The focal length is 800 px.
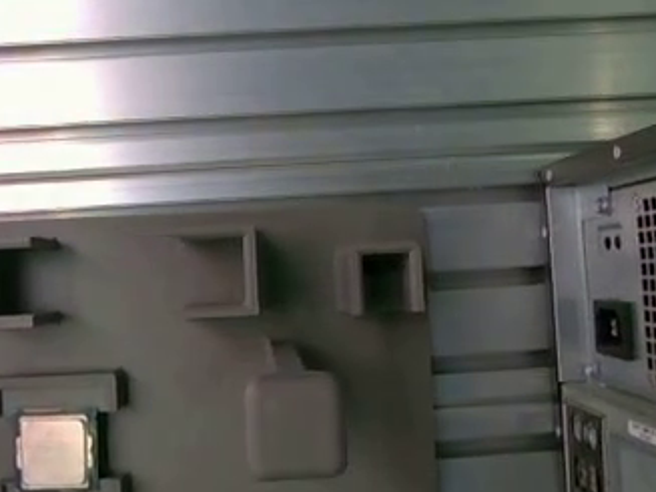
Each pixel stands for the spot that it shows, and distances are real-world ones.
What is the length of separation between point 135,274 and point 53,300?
0.04m

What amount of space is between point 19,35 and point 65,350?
151mm

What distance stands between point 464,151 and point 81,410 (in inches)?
8.46

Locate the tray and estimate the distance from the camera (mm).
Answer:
(163,360), 363 mm

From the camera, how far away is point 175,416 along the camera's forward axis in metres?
0.36

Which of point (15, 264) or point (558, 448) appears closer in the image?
point (15, 264)

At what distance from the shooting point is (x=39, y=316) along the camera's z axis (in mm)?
332

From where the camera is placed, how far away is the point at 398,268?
358 mm

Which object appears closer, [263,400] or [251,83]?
[263,400]

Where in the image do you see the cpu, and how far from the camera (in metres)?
[55, 450], 0.345 metres

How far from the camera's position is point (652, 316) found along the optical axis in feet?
1.03

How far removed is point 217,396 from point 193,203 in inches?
3.58

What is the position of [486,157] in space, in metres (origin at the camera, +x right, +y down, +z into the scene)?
(0.076, -0.042, 0.386)

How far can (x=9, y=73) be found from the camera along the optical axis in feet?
1.21

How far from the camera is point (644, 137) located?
0.917ft

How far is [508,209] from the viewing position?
38.6cm

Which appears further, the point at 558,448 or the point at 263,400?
the point at 558,448

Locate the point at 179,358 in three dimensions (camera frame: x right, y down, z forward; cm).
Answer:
(-6.9, 5.2, 36.4)

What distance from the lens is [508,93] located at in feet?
1.27
